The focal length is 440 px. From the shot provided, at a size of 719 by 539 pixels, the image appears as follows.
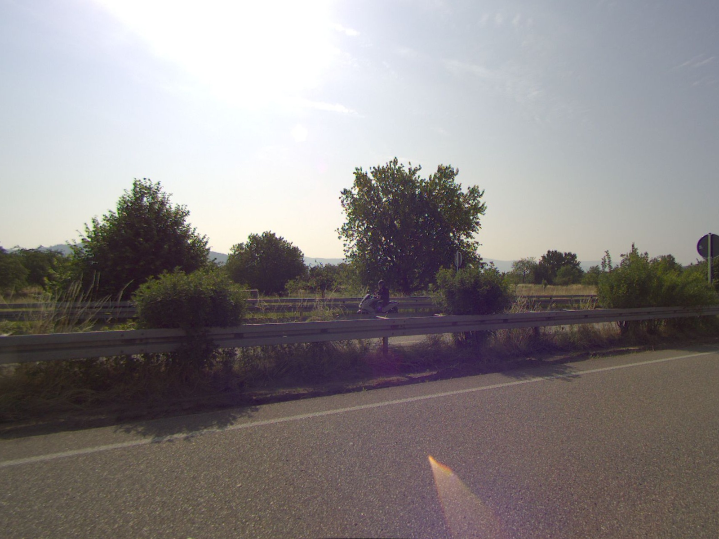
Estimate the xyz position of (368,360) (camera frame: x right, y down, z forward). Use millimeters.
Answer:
(161, 1477, 7450)

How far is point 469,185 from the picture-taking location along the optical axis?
32.9m

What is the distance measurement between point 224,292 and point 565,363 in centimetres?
558

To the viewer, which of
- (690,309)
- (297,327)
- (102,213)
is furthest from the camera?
(102,213)

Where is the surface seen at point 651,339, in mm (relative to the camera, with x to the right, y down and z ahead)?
(7486, 1714, 11183)

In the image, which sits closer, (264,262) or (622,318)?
(622,318)

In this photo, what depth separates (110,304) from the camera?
49.1 ft

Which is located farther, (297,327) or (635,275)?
(635,275)

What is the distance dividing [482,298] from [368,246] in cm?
2504

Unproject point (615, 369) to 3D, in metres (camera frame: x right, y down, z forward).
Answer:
(4.09, 1.54, 6.99)

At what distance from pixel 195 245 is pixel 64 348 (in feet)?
46.4

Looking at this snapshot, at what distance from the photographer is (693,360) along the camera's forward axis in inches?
308

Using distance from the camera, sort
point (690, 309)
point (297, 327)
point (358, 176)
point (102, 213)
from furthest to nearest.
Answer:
point (358, 176) > point (102, 213) > point (690, 309) > point (297, 327)

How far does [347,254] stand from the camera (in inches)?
1402

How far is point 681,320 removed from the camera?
40.7 feet

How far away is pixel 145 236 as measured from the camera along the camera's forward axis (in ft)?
56.4

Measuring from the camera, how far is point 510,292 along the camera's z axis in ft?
28.7

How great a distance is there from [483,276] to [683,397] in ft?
11.7

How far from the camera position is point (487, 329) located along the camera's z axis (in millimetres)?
8764

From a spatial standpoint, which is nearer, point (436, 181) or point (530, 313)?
point (530, 313)

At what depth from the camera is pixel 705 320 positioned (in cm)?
1320

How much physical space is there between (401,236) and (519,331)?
21.1 metres

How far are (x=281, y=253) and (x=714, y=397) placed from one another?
60.7m
